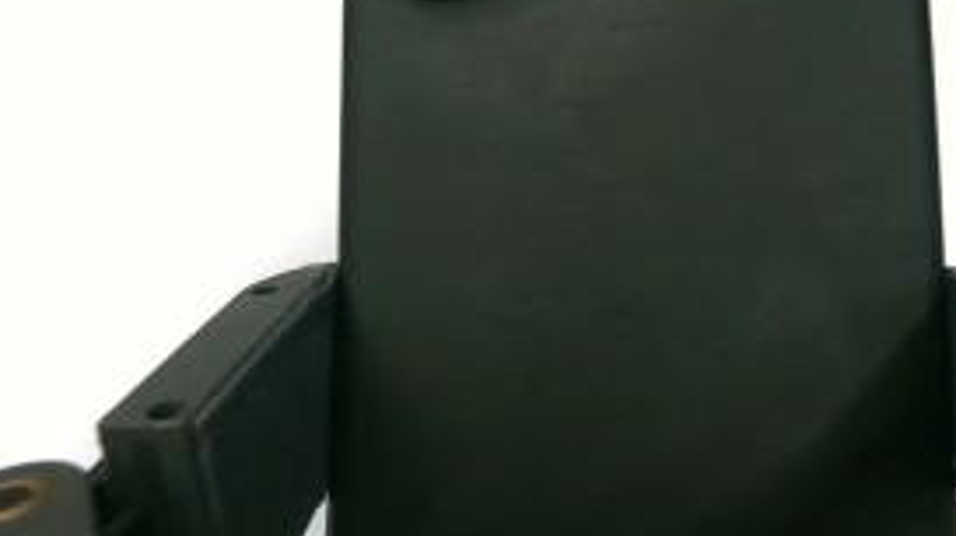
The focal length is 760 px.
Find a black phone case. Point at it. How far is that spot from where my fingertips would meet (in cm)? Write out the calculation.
Where the fingertips would meet: pixel (639, 306), depth ~ 11.4 cm
Black phone case: pixel (642, 485), depth ~ 8.8 cm
Ahead = object depth - fingertip depth = 8.8 - 11.4 = -2.6 cm
Right of the fingertips ~ -0.2 cm
Down from the fingertips ~ 1.9 cm
Straight-line distance = sqrt(ahead**2 + right**2 + down**2) = sqrt((-2.6)**2 + (-0.2)**2 + 1.9**2) = 3.2 cm
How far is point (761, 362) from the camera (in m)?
0.087
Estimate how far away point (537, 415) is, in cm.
8.9
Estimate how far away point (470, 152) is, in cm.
9.2
